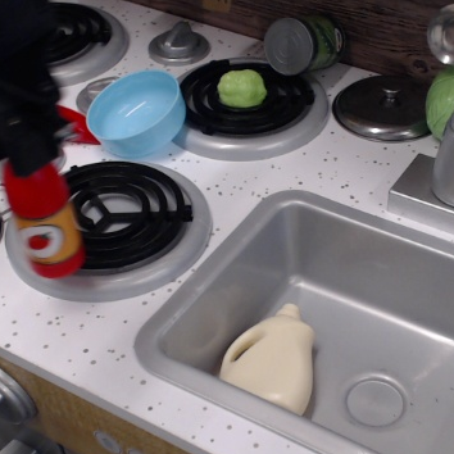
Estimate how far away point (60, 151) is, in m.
0.402
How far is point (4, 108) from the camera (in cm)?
35.6
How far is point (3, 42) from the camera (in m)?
0.349
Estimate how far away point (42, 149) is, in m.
0.397
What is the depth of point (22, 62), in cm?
35.3
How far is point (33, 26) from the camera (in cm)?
35.7
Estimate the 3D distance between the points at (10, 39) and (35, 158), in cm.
6.5
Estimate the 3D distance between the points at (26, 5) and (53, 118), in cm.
5.1
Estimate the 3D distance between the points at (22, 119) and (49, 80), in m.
0.031
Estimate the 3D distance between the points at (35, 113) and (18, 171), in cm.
4.4
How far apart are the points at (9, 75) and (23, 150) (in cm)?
4.2
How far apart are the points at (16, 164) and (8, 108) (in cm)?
3.8
